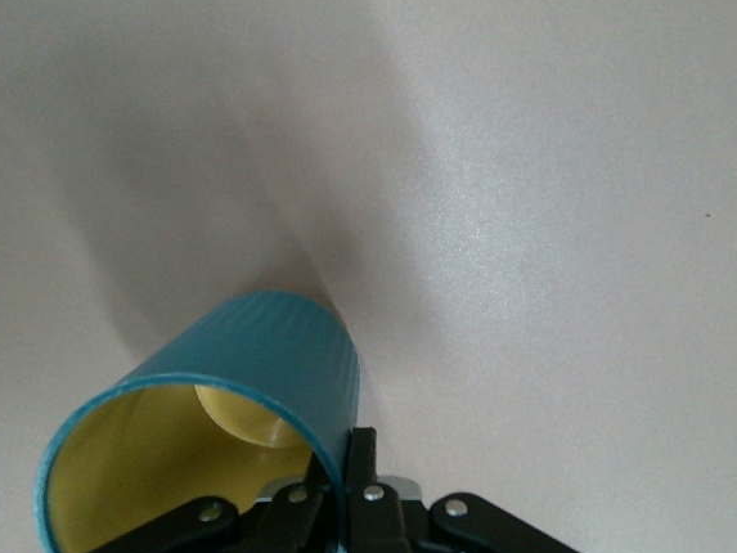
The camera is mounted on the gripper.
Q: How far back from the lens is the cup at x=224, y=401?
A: about 21.0 cm
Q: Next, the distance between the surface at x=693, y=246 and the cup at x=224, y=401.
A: about 20.8 cm
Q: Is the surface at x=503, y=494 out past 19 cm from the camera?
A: yes
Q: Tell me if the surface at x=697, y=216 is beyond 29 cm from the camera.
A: no
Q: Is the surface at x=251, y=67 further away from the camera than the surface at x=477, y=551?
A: yes
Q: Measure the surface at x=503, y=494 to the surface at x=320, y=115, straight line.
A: about 19.1 cm
